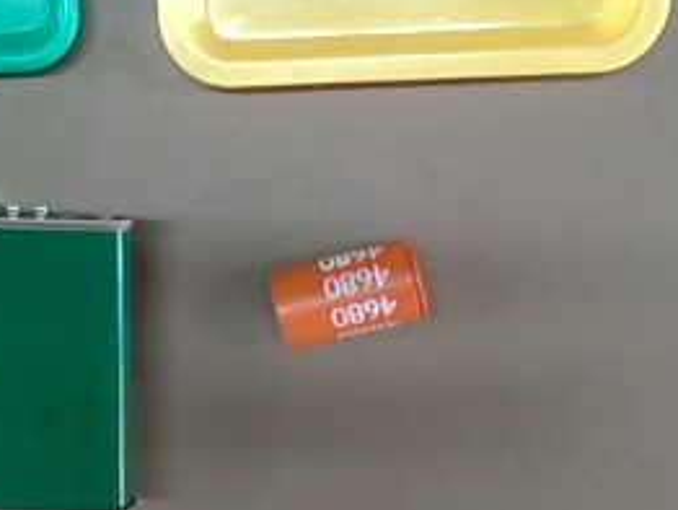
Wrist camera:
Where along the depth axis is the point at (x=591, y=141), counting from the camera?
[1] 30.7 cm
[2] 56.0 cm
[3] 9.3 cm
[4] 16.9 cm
[2] 56.0 cm
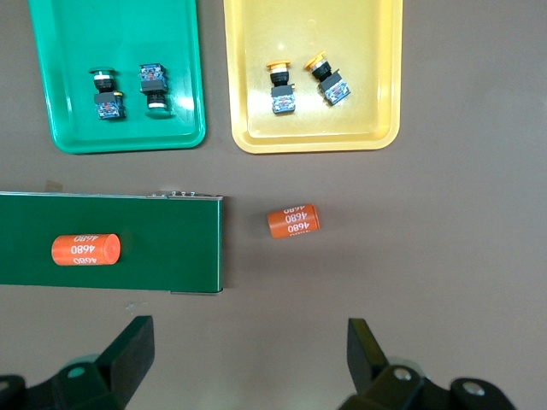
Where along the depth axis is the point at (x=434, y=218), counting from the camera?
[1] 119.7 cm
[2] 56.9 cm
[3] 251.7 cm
[2] 56.9 cm
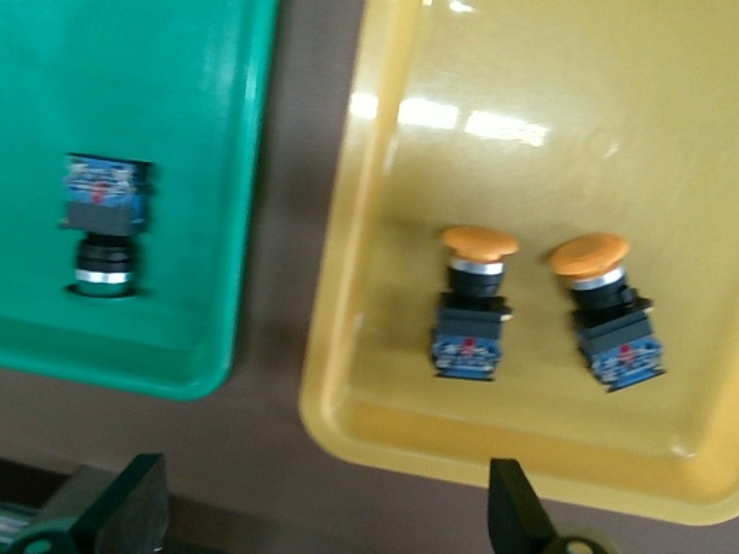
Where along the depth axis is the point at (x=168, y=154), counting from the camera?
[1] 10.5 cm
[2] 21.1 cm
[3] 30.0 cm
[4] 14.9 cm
[3] 30.0 cm
